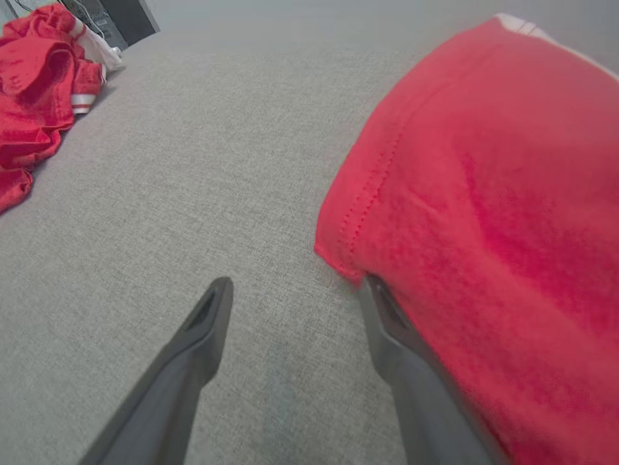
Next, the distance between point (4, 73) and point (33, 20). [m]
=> 0.072
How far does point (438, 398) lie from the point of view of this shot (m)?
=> 0.066
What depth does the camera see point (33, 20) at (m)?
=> 0.294
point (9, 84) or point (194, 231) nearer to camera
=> point (194, 231)
